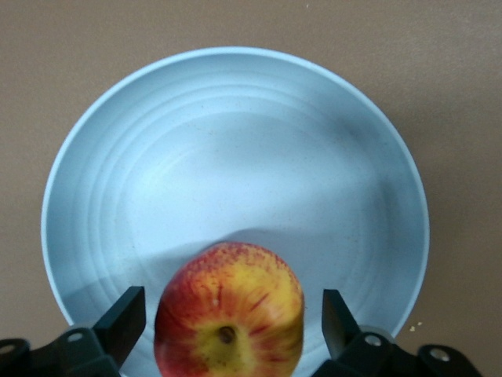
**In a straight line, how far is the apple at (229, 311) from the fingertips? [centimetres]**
Something like 4.3 centimetres.

